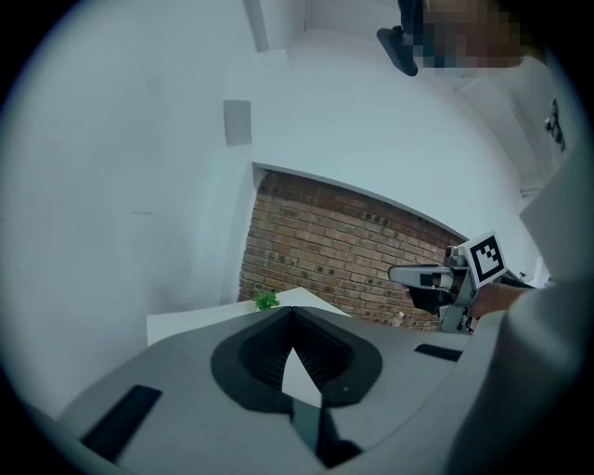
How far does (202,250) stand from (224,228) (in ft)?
0.589

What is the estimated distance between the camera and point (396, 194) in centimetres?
68.3

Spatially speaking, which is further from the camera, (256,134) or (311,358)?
(256,134)

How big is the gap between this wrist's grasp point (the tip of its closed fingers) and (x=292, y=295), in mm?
701

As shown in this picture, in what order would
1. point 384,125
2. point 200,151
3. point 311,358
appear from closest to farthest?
point 311,358 < point 200,151 < point 384,125

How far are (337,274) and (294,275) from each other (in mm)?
282

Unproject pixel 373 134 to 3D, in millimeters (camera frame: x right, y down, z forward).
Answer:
(455, -598, 641)

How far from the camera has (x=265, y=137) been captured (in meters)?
0.668

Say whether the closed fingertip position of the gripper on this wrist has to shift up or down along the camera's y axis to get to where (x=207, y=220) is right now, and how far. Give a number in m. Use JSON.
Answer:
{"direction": "up", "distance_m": 0.142}

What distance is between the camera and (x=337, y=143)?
0.661 metres

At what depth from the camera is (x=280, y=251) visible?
888 mm

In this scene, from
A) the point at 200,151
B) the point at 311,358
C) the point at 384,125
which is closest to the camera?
the point at 311,358

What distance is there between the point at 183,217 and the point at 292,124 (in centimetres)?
72.7

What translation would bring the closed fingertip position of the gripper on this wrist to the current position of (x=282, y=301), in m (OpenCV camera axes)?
(-0.071, 0.271, 0.557)

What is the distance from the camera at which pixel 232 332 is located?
2.59 inches

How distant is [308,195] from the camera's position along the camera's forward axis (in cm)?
85.7

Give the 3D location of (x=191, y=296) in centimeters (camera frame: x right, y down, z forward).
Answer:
(-56.5, 32.6, 62.9)

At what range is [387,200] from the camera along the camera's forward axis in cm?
73.5

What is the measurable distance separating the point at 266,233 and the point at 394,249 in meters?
0.891

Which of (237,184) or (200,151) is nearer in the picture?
(200,151)

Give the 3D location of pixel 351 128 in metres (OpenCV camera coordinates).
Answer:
(0.318, -0.615, 0.644)

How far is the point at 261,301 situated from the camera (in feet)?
1.641

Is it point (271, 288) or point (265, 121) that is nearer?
point (265, 121)

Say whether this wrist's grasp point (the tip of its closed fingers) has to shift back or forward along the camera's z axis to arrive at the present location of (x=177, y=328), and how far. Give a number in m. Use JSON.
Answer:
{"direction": "forward", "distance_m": 0.195}

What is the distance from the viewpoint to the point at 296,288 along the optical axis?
84.7 cm

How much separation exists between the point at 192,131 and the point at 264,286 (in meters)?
0.929

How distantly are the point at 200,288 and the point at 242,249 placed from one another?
354mm
